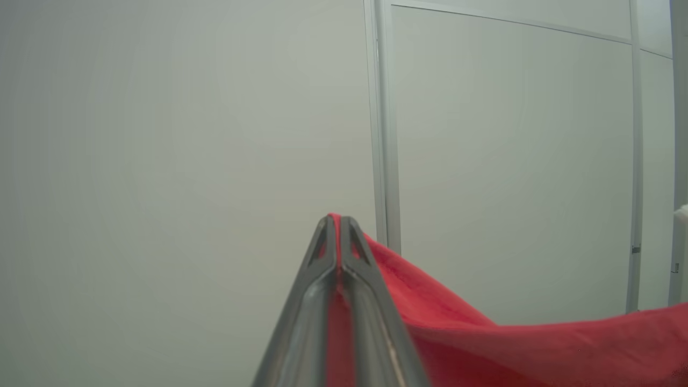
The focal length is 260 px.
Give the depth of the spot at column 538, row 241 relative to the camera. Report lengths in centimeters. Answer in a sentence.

The spot at column 538, row 241 has a depth from the camera of 80.4 cm.

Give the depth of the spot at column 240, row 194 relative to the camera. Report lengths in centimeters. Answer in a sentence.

The spot at column 240, row 194 has a depth from the camera of 57.7 cm.

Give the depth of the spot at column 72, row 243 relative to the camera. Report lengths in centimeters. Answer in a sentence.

The spot at column 72, row 243 has a depth from the camera of 49.0 cm.

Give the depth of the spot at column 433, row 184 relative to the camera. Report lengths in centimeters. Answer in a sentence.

The spot at column 433, row 184 has a depth from the camera of 68.8 cm.

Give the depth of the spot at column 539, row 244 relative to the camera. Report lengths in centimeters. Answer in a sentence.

The spot at column 539, row 244 has a depth from the camera of 80.6 cm.

